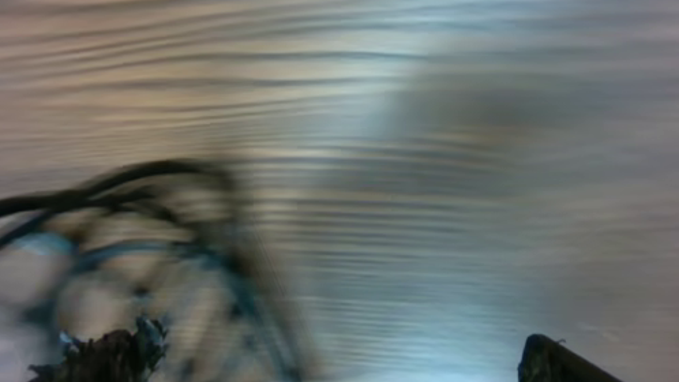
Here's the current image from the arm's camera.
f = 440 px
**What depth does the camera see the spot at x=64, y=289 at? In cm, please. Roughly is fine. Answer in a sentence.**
The camera sees the spot at x=64, y=289 at a depth of 21 centimetres.

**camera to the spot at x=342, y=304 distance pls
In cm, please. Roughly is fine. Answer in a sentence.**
The depth at the spot at x=342, y=304 is 18 centimetres.

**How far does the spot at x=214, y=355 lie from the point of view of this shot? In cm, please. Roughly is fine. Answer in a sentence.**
The image puts the spot at x=214, y=355 at a depth of 20 centimetres.

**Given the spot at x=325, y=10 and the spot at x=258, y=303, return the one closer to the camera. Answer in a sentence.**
Of the spot at x=325, y=10 and the spot at x=258, y=303, the lower depth value goes to the spot at x=325, y=10.

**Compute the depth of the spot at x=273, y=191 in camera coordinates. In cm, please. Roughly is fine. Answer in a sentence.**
The distance between the lens and the spot at x=273, y=191 is 18 centimetres.

